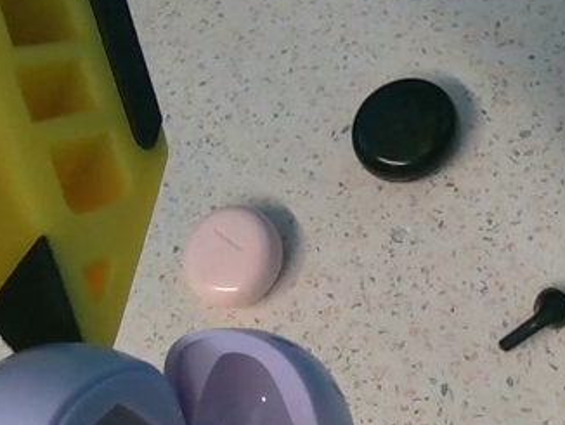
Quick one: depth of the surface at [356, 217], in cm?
I'd say 31.8 cm.
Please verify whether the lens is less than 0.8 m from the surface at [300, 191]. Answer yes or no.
Yes.
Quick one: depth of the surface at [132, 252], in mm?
Roughly 104 mm from the viewpoint.
